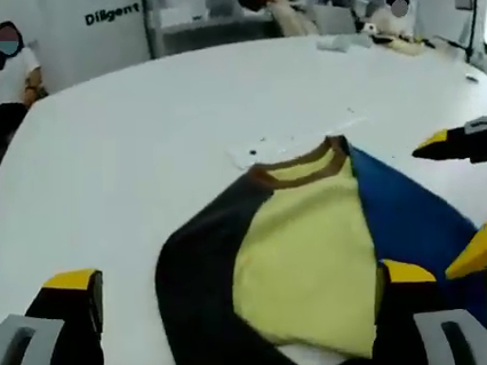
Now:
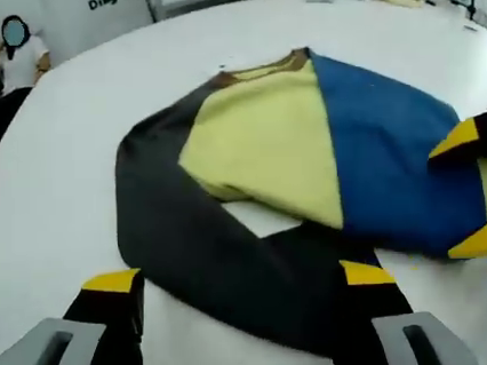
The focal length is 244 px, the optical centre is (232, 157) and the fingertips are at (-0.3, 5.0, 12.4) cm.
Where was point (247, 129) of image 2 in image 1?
[298, 260]
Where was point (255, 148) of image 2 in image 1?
[307, 284]
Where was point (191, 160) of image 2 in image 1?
[244, 299]
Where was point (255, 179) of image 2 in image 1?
[309, 322]
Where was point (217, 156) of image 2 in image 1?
[270, 293]
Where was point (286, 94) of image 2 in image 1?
[330, 209]
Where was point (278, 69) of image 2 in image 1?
[317, 169]
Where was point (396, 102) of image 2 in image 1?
[429, 221]
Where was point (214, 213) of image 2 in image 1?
[271, 358]
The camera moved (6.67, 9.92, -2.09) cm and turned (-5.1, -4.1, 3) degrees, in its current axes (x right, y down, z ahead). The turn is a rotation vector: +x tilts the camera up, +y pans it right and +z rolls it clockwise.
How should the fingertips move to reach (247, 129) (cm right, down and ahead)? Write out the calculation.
Same point in image 1: (298, 260)
Lens distortion: too large to triangulate
Depth: about 23.1 cm
Right of the camera = (x - centre x) * depth / focal length = (247 - 232) * 23.1 / 244 = 1.4 cm
Down from the camera = (y - centre y) * depth / focal length = (129 - 157) * 23.1 / 244 = -2.7 cm
From the fingertips = (right, down, depth) - fingertips = (1.4, -2.7, 23.1) - (-0.3, 5.0, 12.4) = (1.7, -7.7, 10.7) cm
Would closing now pinch that exact spot? no
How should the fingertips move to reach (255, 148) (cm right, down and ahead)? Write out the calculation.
Same point in image 1: (307, 284)
Lens distortion: too large to triangulate
Depth: about 21.1 cm
Right of the camera = (x - centre x) * depth / focal length = (255 - 232) * 21.1 / 244 = 2.0 cm
Down from the camera = (y - centre y) * depth / focal length = (148 - 157) * 21.1 / 244 = -0.8 cm
From the fingertips = (right, down, depth) - fingertips = (2.0, -0.8, 21.1) - (-0.3, 5.0, 12.4) = (2.3, -5.8, 8.7) cm
Would closing now pinch that exact spot? no
